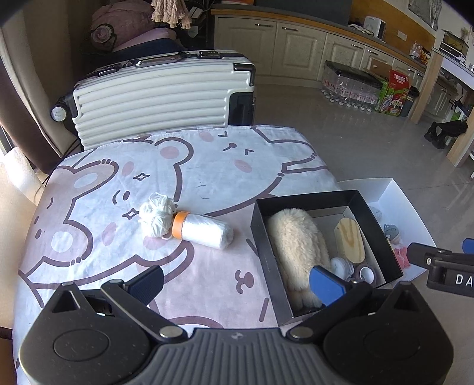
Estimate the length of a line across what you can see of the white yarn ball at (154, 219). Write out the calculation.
True size ≈ 7.2 cm
Endpoints: (150, 237), (161, 194)
Apparent size = √((161 − 150)² + (237 − 194)²) = 44 px
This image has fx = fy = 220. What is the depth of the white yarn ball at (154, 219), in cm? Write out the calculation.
Depth = focal length × true size / apparent size = 220 × 7.2 / 44 = 36.0 cm
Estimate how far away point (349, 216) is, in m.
0.39
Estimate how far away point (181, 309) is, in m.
0.29
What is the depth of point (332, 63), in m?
1.08
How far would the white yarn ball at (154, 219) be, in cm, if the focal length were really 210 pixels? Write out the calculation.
Depth = focal length × true size / apparent size = 210 × 7.2 / 44 = 34.4 cm
